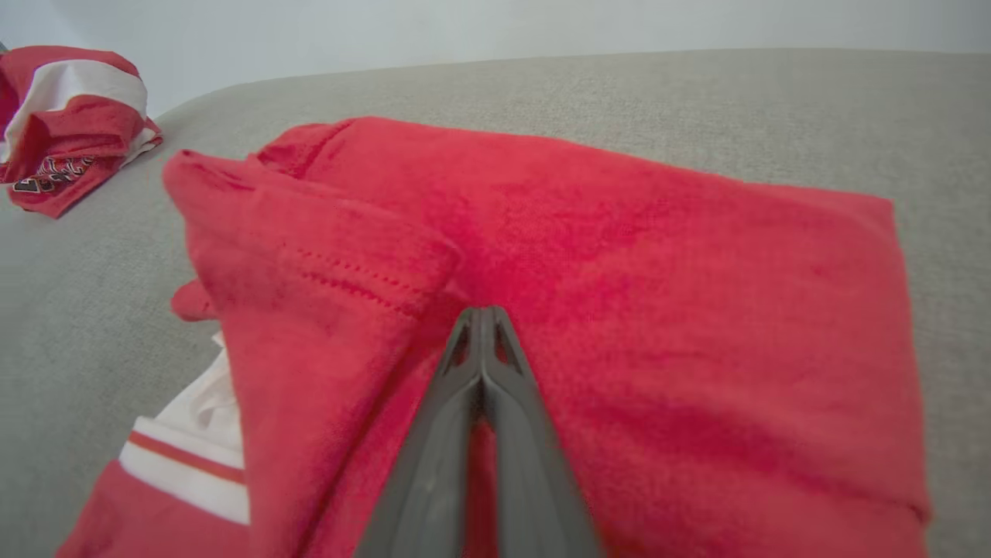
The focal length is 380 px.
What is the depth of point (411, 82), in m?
0.279
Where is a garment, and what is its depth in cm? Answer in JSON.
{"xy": [77, 129], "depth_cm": 27.6}
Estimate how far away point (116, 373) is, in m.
0.159
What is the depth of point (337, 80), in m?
0.324
